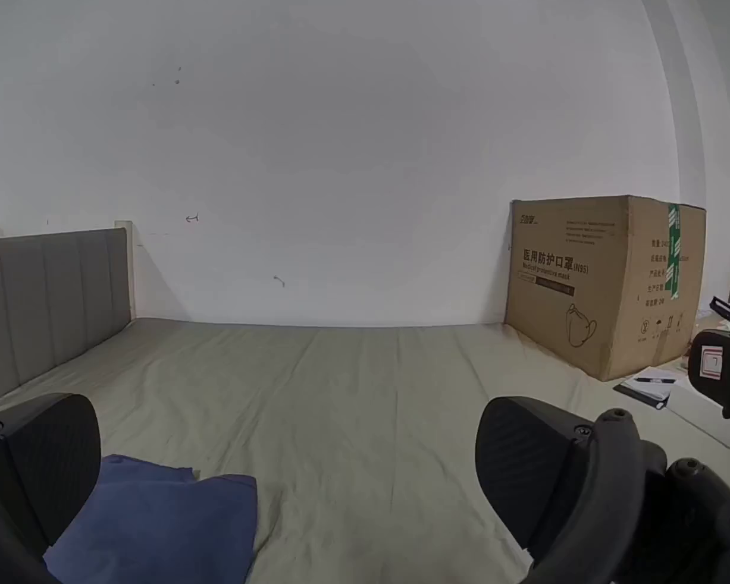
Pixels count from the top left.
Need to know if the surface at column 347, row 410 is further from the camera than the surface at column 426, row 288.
no
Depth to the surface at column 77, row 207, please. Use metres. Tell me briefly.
Looks like 0.987 m.
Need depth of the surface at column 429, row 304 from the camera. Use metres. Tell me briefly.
Maybe 1.305 m.
